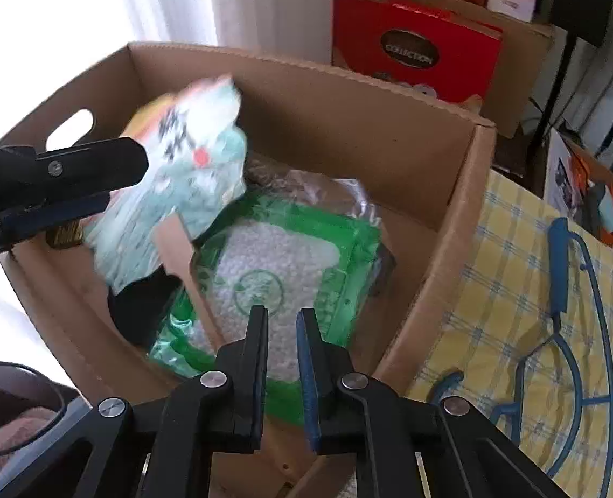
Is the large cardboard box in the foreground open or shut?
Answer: The large cardboard box is open.
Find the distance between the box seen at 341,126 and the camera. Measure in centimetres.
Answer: 23.9 cm
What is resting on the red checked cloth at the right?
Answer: The cloth is yellow; a blue object with thin, bent arms rests on it.
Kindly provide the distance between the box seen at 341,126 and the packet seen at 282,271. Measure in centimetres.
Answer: 11.9 cm
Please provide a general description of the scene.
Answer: An open cardboard box holds plastic packets and a wooden utensil, with black gripper parts extending into the view from the left and bottom edges. To the right, a blue object with thin, bent arms lies on a yellow checked cloth. A red box and other items are visible in the background.
